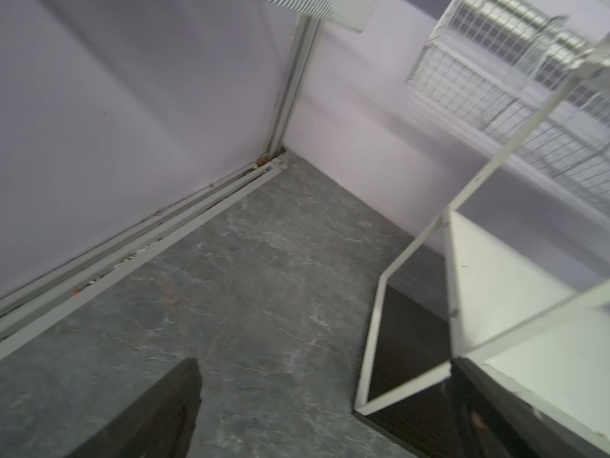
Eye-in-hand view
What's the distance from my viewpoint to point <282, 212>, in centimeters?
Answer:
Roughly 46.5 cm.
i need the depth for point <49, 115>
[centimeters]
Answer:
Roughly 22.9 cm.
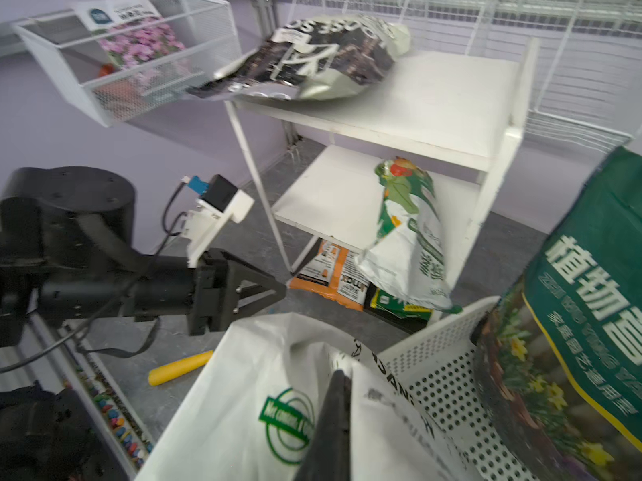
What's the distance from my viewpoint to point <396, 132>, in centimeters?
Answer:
Roughly 23.6 cm.
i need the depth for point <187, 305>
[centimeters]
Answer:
Roughly 26.5 cm.
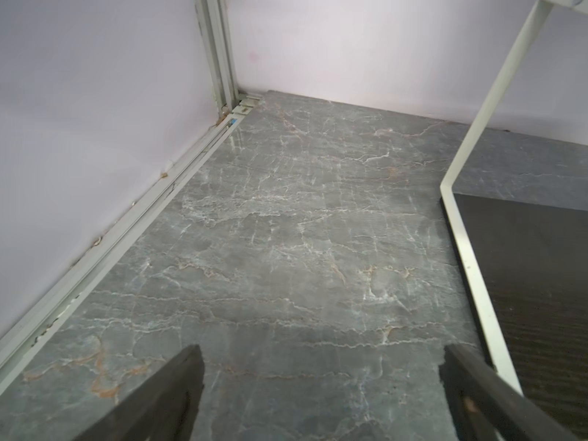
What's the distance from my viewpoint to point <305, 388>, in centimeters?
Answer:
Roughly 15.6 cm.
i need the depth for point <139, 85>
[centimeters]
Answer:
Roughly 30.5 cm.
